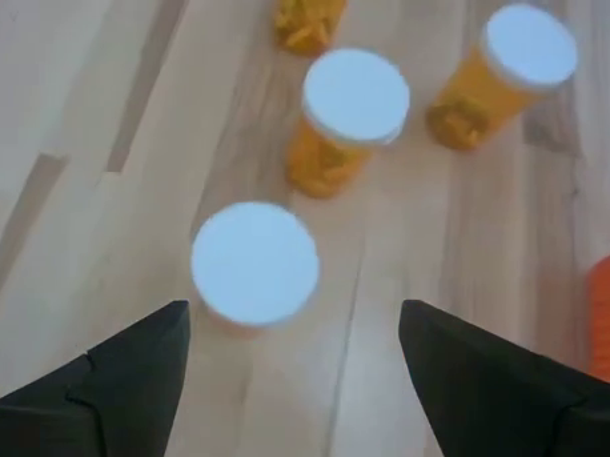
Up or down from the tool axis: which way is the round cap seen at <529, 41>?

Up

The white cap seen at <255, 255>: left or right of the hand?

Left

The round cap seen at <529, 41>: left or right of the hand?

Right

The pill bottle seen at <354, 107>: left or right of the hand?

Right

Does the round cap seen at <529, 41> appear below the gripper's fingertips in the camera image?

No

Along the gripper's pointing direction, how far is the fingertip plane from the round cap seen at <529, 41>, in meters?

0.123 m

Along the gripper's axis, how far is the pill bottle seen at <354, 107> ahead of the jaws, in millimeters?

88 mm

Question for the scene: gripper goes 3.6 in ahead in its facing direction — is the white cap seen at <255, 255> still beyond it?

No

